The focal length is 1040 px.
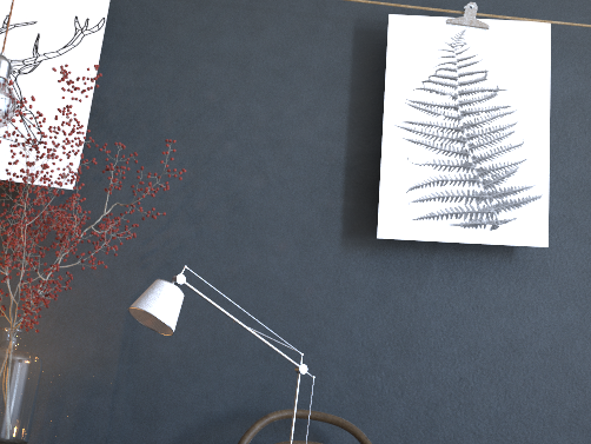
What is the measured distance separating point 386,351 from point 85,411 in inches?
33.0

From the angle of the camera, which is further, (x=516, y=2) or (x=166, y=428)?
(x=516, y=2)

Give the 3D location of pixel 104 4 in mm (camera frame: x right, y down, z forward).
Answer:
(-555, -631, 2982)

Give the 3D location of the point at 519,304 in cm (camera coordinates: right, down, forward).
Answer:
(62, 23, 294)

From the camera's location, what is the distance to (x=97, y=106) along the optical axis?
119 inches

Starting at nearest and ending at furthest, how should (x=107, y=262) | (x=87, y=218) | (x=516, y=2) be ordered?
(x=87, y=218)
(x=107, y=262)
(x=516, y=2)

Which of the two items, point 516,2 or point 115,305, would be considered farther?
point 516,2

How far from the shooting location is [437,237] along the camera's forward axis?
287 centimetres

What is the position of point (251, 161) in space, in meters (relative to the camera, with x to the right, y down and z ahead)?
(-0.13, -0.17, 3.00)

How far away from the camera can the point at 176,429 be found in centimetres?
284

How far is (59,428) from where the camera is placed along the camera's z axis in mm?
2830

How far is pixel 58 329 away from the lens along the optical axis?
2.88 m

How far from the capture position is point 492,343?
2.92 meters

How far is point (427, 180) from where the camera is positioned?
2.90 metres

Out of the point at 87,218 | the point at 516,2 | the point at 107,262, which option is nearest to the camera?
the point at 87,218

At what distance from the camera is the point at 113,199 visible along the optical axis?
9.72 feet

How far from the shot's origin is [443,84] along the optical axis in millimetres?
2963

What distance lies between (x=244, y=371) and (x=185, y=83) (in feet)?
2.80

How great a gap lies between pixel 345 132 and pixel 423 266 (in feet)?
1.46

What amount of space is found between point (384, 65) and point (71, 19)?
92 cm

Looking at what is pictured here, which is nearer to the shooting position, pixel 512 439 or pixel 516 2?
pixel 512 439

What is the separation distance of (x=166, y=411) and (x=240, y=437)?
0.21 metres

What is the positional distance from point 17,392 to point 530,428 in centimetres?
136
